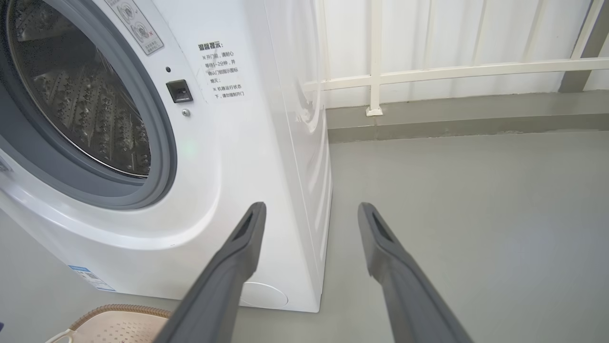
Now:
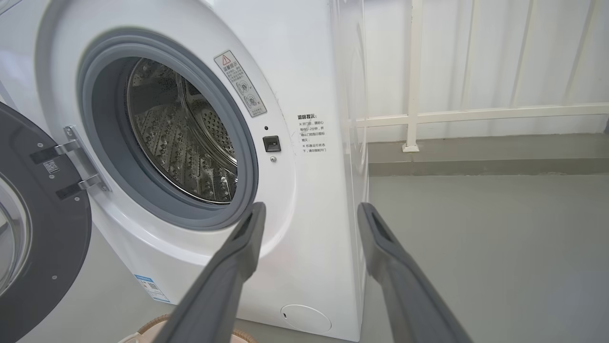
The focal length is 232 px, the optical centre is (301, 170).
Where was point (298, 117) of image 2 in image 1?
[199, 47]
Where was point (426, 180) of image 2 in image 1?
[389, 144]
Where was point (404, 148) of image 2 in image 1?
[368, 112]
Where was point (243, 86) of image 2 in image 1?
[127, 11]
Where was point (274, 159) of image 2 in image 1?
[187, 112]
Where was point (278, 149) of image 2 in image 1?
[188, 99]
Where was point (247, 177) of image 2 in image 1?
[160, 141]
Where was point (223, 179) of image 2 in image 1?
hidden
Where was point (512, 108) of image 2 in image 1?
[473, 67]
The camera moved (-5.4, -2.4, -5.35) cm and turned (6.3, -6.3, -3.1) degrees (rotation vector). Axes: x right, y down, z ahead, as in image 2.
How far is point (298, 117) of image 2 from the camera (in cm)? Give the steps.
Same point in image 1: (199, 47)
Lens distortion: small
Corrected for the turn = (199, 47) rotated by (-6.3, 6.3, 3.1) degrees = (238, 78)
Shift in x = 238 - 298 = -60 px
Pixels from centre = 238 - 301 = -63 px
Depth = (focal length * move right - pixels from centre * move ahead) / shift = (232 * (-5.4) - (-63) * (-5.35)) / (-60) = (-1252.8 - 337.05) / (-60) = -1589.85 / (-60) = 26.5 cm
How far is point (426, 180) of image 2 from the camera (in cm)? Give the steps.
Same point in image 1: (389, 144)
Lens distortion: small
Corrected for the turn = (389, 144) rotated by (-6.3, 6.3, 3.1) degrees = (420, 175)
Shift in x = 420 - 426 = -6 px, too small to triangulate
Estimated depth: about 93.5 cm
